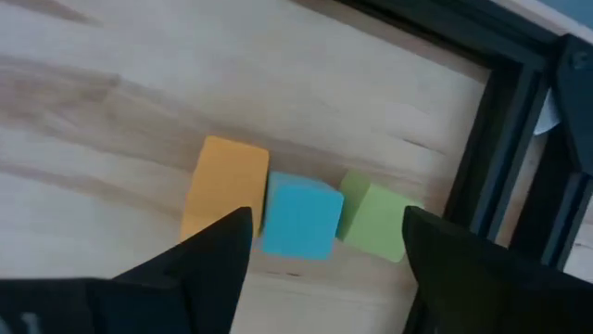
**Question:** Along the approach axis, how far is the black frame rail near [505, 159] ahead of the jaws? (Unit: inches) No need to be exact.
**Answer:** About 2 in.

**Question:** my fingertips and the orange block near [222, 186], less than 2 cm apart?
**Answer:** No

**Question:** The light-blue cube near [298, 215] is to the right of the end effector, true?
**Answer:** No

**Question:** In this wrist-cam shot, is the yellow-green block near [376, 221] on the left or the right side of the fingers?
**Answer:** Right, I think.

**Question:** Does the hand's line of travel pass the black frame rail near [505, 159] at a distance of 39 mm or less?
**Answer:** No

